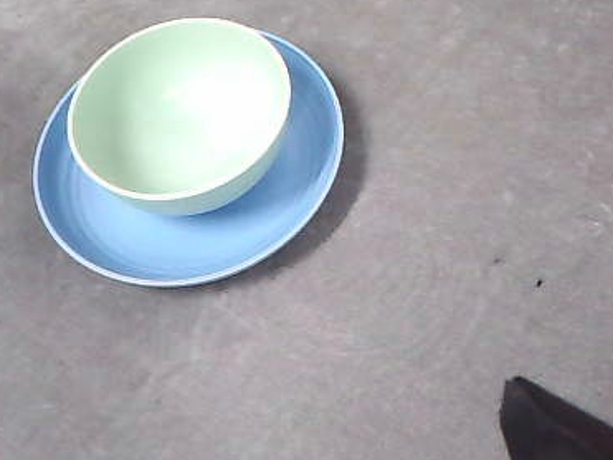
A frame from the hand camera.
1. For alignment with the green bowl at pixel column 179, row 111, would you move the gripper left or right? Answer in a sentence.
I'd say left.
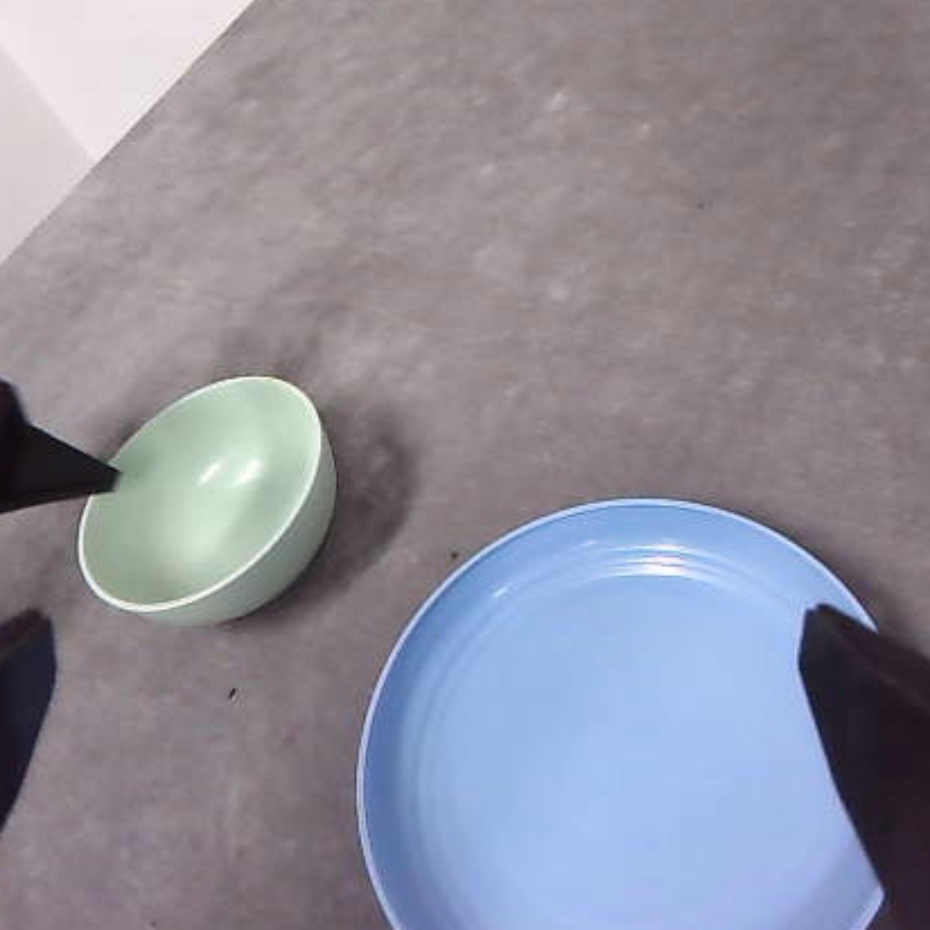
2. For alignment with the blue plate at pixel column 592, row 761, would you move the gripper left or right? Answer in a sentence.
I'd say right.
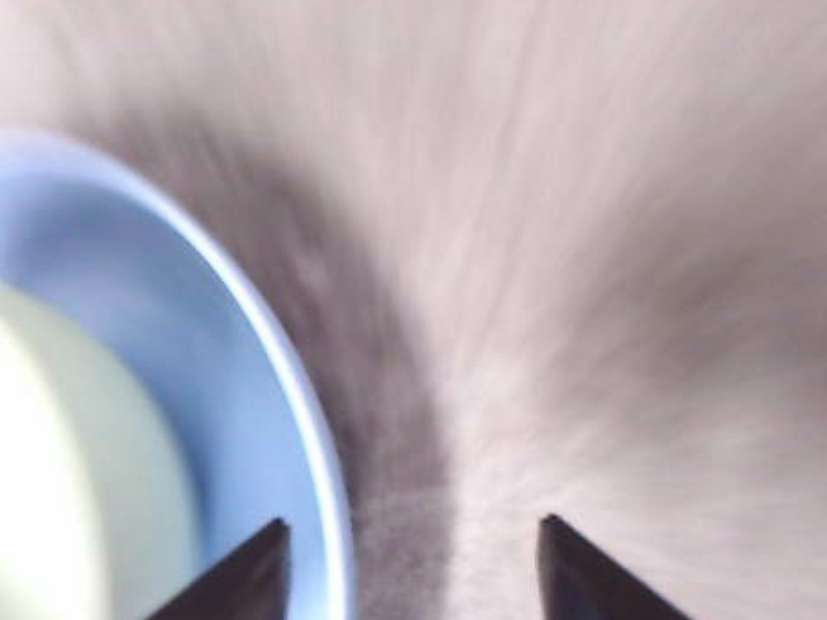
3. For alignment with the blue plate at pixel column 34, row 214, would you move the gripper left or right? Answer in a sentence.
I'd say left.
